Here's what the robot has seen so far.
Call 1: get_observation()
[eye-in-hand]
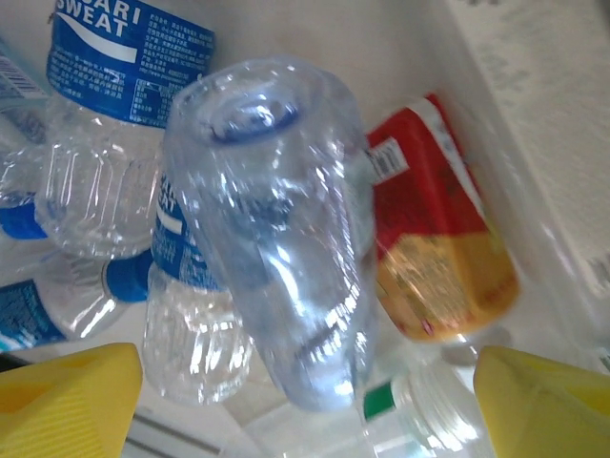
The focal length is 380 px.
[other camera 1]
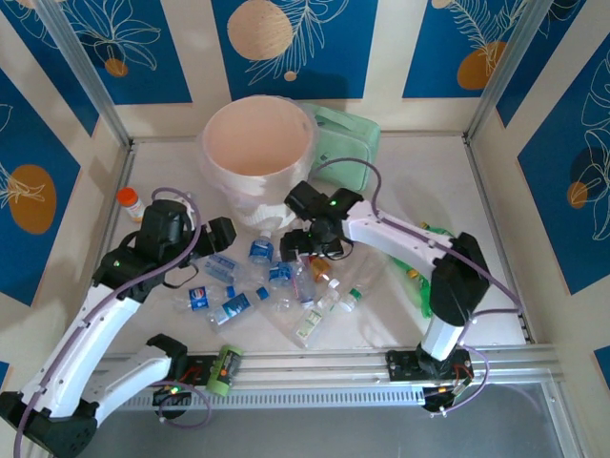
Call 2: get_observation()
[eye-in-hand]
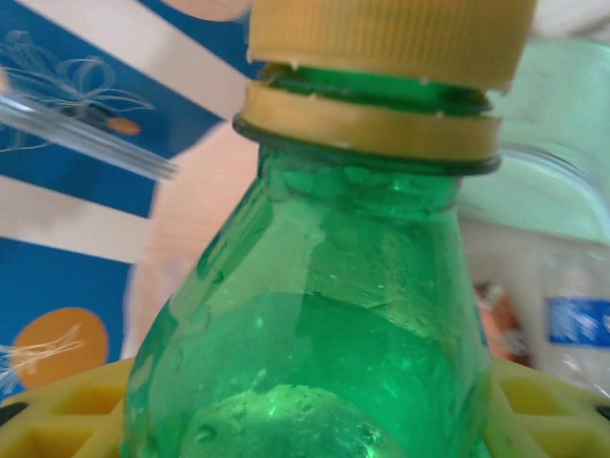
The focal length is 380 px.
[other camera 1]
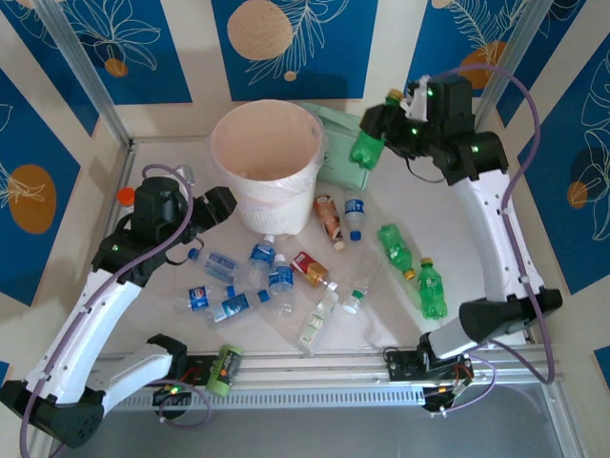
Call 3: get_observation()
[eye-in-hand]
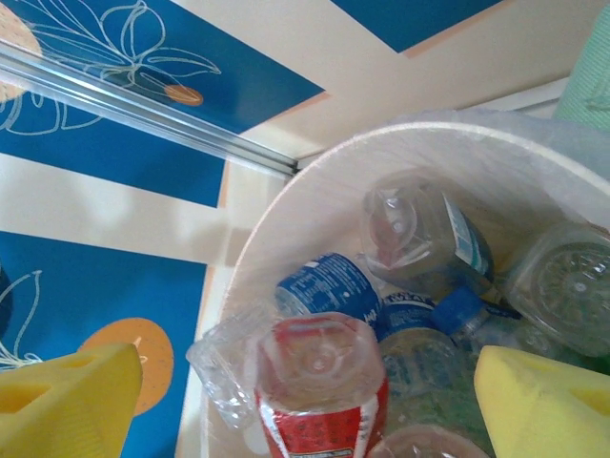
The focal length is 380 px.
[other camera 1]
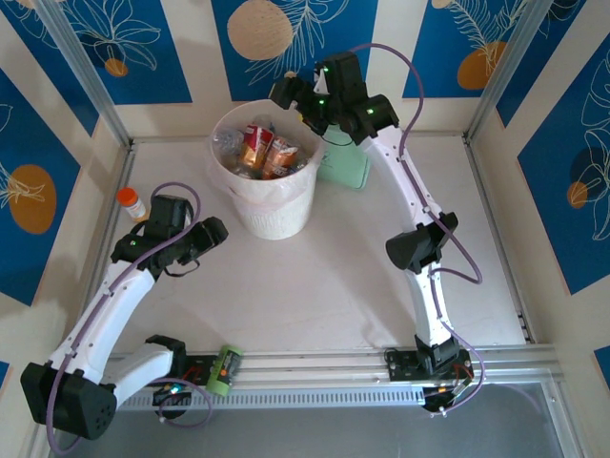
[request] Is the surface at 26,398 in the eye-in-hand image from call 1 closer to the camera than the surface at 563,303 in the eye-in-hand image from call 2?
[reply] yes
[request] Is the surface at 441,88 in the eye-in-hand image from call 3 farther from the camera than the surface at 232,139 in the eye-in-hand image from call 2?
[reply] yes
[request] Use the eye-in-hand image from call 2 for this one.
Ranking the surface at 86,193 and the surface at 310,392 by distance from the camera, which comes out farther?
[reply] surface at 86,193
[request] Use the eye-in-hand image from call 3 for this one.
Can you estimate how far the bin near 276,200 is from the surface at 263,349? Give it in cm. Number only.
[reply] 10.1
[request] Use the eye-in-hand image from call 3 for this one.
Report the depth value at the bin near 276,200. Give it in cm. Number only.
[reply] 23.9
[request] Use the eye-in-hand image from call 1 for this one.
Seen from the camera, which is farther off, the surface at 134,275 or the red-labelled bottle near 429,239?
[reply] surface at 134,275
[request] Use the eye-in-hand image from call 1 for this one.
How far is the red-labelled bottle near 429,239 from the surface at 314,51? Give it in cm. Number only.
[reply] 10.9
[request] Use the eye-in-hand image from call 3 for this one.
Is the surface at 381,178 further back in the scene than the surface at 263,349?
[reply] yes
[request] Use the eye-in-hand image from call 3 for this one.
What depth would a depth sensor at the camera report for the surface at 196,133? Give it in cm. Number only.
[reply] 68.2
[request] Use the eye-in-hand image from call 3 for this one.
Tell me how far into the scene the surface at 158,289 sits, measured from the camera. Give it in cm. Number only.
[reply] 64.6
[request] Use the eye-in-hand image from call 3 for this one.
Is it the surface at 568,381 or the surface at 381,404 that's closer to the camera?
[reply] surface at 568,381
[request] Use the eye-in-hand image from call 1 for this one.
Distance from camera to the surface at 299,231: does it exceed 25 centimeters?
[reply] no
